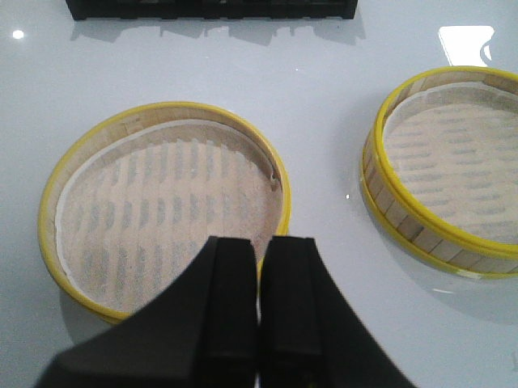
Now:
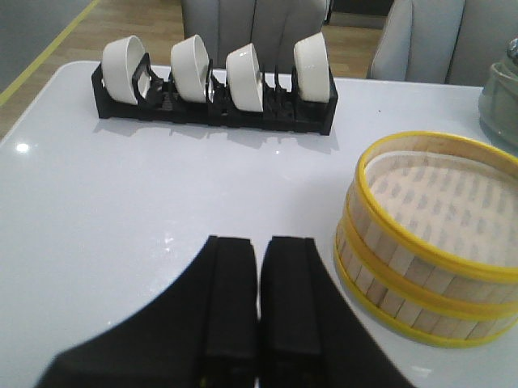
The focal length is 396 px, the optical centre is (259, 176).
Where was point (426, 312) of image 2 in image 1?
[467, 252]
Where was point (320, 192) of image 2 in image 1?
[344, 99]
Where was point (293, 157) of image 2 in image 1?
[310, 53]
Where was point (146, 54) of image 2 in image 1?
out of view
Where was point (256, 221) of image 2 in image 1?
[270, 142]
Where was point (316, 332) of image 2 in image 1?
on the gripper
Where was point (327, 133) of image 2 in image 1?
[351, 17]
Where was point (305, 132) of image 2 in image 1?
[323, 17]
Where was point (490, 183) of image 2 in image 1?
out of view
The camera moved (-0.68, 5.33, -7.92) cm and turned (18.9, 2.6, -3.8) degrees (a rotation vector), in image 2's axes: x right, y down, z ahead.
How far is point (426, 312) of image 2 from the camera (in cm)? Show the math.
Match in image 1: (467, 252)
Lens distortion: small
With the camera's turn undone = (467, 252) rotated by (-18.9, -2.6, 3.8) degrees = (460, 414)
Parallax in y = 414 - 312 = 102 px
Pixels from centre = 414 - 176 = 238 px
Depth = (focal length * move down - pixels from centre * move ahead) / parallax = (396 * 5.33 - 238 * (-7.92)) / 102 = (2110.68 - (-1884.96)) / 102 = 3995.64 / 102 = 39.2 cm
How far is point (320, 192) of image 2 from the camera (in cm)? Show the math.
Match in image 1: (344, 99)
Lens distortion: small
With the camera's turn undone = (344, 99) rotated by (-18.9, -2.6, 3.8) degrees = (325, 236)
Parallax in y = 236 - 192 = 44 px
Pixels from centre = 236 - 176 = 60 px
Depth = (focal length * move down - pixels from centre * move ahead) / parallax = (396 * 5.33 - 60 * (-7.92)) / 44 = (2110.68 - (-475.2)) / 44 = 2585.88 / 44 = 58.8 cm
